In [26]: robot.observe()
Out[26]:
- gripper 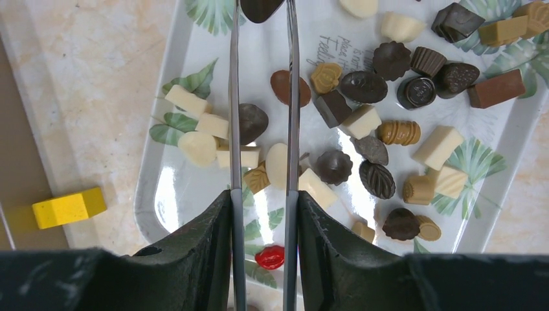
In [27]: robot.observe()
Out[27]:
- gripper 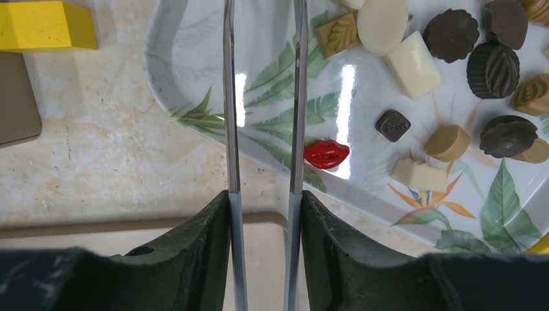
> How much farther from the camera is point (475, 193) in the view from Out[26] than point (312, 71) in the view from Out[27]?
62 mm
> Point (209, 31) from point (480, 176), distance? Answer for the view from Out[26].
271 mm
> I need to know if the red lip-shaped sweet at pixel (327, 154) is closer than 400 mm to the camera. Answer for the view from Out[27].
yep
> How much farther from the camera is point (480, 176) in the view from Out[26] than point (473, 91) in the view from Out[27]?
59 mm
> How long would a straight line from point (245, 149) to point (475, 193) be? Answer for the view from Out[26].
209 mm
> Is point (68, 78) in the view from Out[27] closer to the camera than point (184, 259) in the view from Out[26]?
nope
